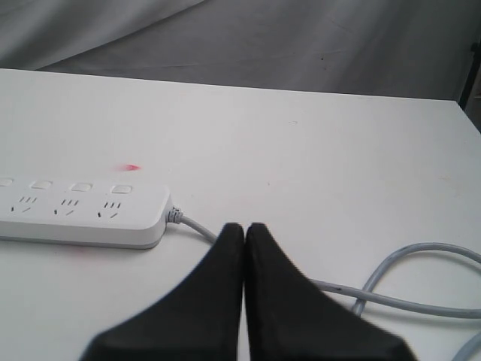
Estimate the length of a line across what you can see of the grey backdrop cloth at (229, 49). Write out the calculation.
Physical size ~ 116.1 cm
Opposite edges: (92, 49), (469, 49)
Size in the image = 469 - 92 = 377 px
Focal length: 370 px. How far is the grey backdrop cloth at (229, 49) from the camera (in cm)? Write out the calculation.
Depth = focal length * physical size / size in the image = 370 * 116.1 / 377 = 113.9 cm
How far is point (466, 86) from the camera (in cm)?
109.8
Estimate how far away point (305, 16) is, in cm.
111.7
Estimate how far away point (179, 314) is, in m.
0.065
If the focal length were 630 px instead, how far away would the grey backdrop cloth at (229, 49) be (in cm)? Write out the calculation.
Depth = focal length * physical size / size in the image = 630 * 116.1 / 377 = 194.0 cm
